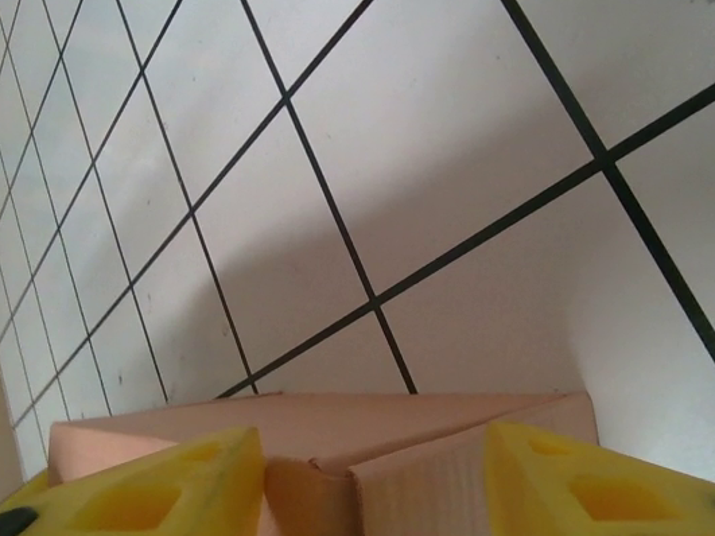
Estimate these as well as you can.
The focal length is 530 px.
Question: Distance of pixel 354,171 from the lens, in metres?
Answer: Roughly 0.211 m.

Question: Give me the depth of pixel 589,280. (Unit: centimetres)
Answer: The depth is 15.2 cm.

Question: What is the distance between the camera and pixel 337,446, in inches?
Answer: I'd estimate 4.0 in.

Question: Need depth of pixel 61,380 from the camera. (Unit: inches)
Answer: Roughly 19.3 in.

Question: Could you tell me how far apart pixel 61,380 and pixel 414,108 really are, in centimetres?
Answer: About 45.0 cm, straight-line.

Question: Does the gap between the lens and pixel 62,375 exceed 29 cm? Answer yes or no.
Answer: yes

